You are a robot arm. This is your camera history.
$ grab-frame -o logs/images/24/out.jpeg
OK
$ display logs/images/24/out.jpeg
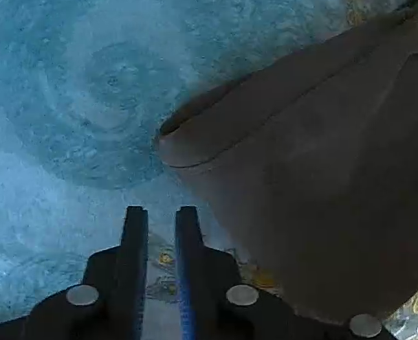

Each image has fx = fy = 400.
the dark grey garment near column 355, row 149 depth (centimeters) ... 18.9
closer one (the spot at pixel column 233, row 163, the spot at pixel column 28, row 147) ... spot at pixel column 28, row 147
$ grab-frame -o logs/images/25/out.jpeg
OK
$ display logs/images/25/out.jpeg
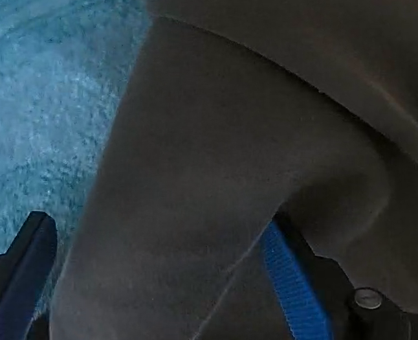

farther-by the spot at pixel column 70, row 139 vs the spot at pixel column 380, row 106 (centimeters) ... 3.9
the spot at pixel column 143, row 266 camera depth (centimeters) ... 11.3
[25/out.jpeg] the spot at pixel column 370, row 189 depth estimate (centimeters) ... 13.0
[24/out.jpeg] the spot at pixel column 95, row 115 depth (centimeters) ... 14.0
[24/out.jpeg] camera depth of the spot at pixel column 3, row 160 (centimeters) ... 13.2
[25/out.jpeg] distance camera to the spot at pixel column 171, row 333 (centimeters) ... 11.9
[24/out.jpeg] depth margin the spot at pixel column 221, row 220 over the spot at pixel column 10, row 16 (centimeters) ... 5.2
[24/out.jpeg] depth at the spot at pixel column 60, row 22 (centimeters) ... 12.8
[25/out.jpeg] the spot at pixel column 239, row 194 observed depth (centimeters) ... 11.3
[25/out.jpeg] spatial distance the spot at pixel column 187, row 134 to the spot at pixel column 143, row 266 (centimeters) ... 4.0
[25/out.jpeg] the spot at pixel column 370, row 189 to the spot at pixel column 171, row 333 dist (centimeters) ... 8.0
